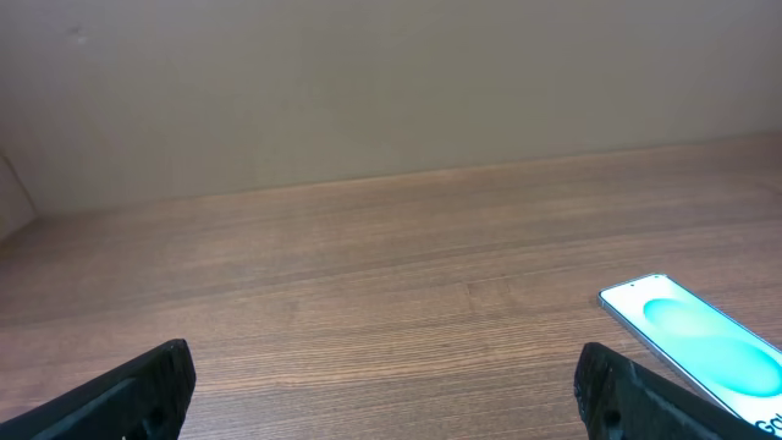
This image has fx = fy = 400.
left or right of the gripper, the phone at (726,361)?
From what I can see, right.
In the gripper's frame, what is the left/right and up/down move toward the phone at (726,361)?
You'd move 0.235 metres right and 0.137 metres down.
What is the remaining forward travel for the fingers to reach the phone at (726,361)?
Around 0.134 metres forward.
